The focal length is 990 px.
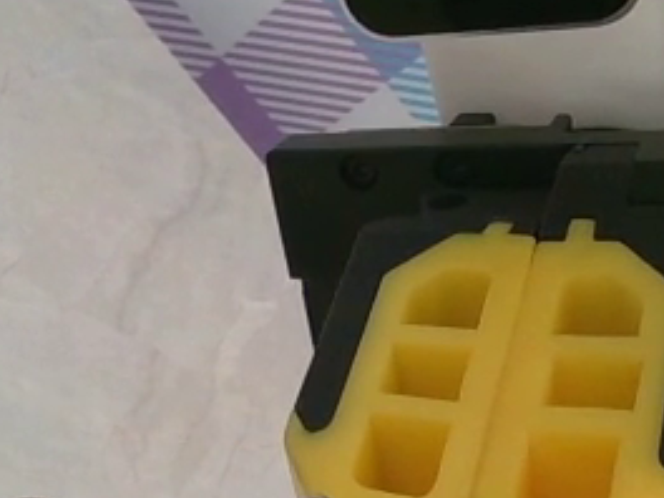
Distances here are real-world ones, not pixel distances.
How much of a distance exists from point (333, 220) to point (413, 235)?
0.092 ft

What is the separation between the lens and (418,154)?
5.98 inches

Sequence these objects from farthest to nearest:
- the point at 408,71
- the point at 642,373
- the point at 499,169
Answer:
1. the point at 408,71
2. the point at 499,169
3. the point at 642,373

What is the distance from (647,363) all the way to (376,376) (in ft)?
0.10

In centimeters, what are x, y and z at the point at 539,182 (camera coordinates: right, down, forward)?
(3.1, -1.0, 14.6)

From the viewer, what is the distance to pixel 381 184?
156mm

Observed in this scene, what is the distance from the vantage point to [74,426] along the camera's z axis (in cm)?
44.4

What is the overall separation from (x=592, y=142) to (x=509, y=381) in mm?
45

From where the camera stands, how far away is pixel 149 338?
509 mm

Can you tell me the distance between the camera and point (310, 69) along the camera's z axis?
71.5 cm

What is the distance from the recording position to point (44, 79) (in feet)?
1.82

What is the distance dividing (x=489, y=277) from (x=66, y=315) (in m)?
0.38

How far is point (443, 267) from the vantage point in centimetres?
12.9

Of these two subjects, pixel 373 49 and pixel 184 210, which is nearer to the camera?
pixel 184 210

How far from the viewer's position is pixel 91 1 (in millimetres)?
625

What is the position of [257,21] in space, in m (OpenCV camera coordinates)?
(-0.051, -0.159, 0.714)

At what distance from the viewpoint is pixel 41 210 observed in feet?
1.64

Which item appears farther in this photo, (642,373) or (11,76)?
(11,76)

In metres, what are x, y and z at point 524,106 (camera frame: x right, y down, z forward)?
(0.031, -0.023, 0.161)

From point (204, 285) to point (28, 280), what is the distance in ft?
0.38

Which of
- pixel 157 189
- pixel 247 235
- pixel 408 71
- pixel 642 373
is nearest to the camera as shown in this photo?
pixel 642 373

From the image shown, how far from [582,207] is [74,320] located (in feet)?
1.26

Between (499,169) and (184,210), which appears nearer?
(499,169)
